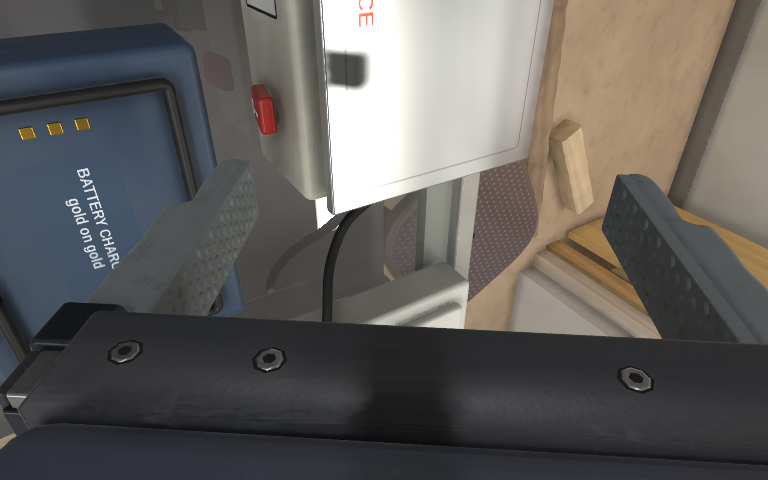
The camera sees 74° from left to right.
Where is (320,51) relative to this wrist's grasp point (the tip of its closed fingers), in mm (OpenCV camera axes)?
(-36, -50, 14)

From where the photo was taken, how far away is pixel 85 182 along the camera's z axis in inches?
7.13

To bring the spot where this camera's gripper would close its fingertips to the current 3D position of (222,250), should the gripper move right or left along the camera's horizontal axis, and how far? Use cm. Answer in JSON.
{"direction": "left", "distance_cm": 5.8}

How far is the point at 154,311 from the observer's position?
10.1 centimetres

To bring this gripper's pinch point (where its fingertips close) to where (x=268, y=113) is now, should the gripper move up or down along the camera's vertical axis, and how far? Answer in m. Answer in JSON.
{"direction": "up", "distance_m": 0.037}

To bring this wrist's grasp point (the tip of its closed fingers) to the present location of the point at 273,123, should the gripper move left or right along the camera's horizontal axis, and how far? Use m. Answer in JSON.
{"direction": "left", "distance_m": 0.060}

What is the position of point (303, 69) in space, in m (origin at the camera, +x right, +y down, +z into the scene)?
(-0.030, -0.063, 0.189)

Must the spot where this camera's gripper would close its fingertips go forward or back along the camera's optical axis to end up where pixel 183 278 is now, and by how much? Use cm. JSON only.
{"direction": "back", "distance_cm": 4.9}

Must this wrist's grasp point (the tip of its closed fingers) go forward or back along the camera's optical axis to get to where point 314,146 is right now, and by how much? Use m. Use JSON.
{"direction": "forward", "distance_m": 0.044}

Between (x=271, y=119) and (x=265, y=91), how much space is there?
0.042 feet

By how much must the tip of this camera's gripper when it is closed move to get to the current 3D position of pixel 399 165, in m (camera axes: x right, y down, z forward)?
(-0.008, -0.017, 0.054)

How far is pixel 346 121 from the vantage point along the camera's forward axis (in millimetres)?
193

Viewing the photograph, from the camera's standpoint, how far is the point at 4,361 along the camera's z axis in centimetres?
19.7

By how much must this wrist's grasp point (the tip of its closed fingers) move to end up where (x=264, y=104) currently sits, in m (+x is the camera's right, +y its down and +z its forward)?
(-0.063, -0.041, 0.045)

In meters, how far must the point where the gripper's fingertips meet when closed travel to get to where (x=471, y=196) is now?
0.21

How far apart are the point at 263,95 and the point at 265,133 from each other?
1.5cm

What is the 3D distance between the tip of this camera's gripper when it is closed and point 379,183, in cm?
5.6

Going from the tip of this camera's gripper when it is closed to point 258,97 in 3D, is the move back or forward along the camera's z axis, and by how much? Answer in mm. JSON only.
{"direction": "forward", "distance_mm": 46}

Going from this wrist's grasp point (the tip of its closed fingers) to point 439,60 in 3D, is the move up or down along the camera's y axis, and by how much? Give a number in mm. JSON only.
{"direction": "up", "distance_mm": 56}
